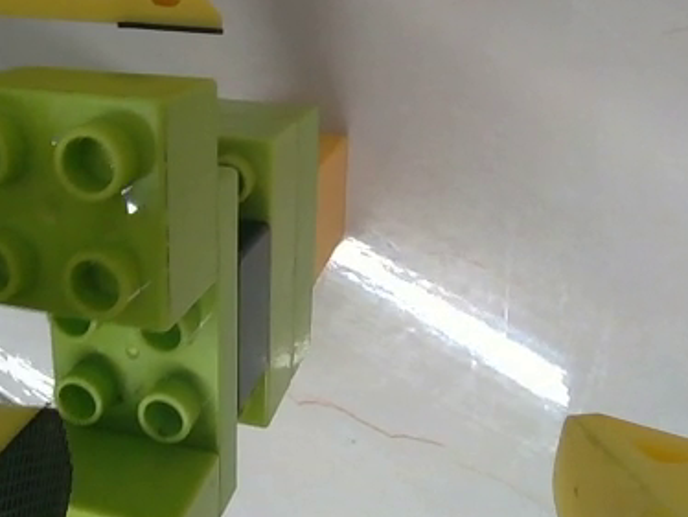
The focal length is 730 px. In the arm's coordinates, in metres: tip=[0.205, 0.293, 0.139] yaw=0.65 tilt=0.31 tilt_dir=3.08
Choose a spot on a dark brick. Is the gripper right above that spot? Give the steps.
Dark brick: pixel (251, 319)
Where the gripper would land: (410, 190)
Error right in the picture ≈ -0.019 m
Error up in the picture ≈ -0.002 m
Picture right, in the arm's axes = (cos(yaw), sin(yaw)) = (cos(0.65), sin(0.65)) = (0.796, 0.605)
Picture up, in the arm's axes = (-sin(yaw), cos(yaw)) = (-0.605, 0.796)
Move = error right * picture right + error up * picture up = -0.019 * (0.796, 0.605) + (-0.002) * (-0.605, 0.796) = (-0.014, -0.013) m
New position = tip + move = (0.205, 0.293) + (-0.014, -0.013) = (0.191, 0.280) m
Distance to move = sqrt((-0.014)^2 + (-0.013)^2) = 0.019 m
Lined up (within 0.02 m)? 0.019 < 0.02, so yes
